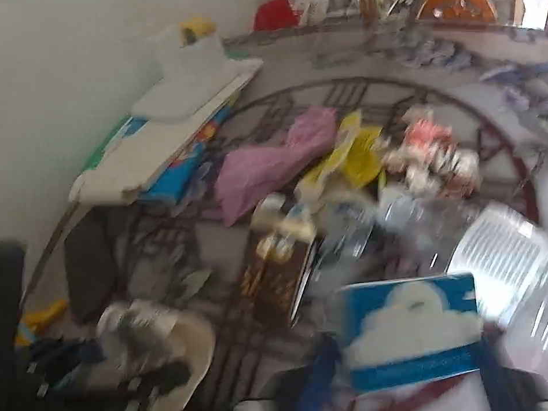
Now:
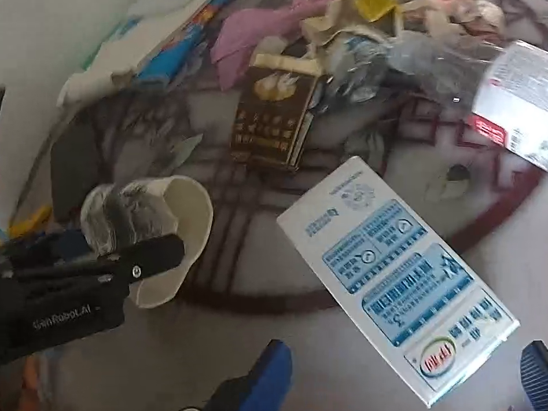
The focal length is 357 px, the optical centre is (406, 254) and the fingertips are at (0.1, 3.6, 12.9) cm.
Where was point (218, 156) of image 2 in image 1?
[226, 296]
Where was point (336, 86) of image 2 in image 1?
[328, 246]
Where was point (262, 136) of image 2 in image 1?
[265, 290]
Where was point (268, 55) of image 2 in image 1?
[267, 217]
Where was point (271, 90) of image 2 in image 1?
[271, 251]
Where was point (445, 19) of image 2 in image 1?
[425, 177]
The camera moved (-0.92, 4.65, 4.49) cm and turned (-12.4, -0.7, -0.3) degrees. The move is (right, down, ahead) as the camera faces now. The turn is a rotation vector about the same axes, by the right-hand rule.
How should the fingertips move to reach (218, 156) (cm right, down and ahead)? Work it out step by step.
Match in image 1: (226, 296)
Lens distortion: too large to triangulate
Depth: about 22.8 cm
Right of the camera: about -13.8 cm
Down from the camera: about -7.2 cm
Offset = (right, down, depth) - fingertips = (-13.8, -7.2, 22.8) - (0.1, 3.6, 12.9) = (-13.9, -10.8, 9.9) cm
If I closed now, would that point be between the fingertips? no
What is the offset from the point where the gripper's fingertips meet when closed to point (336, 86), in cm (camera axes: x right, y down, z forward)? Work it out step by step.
Match in image 1: (328, 246)
Lens distortion: too large to triangulate
Depth: about 20.6 cm
Right of the camera: about -4.5 cm
Down from the camera: about -10.7 cm
Offset = (right, down, depth) - fingertips = (-4.5, -10.7, 20.6) - (0.1, 3.6, 12.9) = (-4.6, -14.3, 7.7) cm
If I closed now, would that point be between the fingertips? no
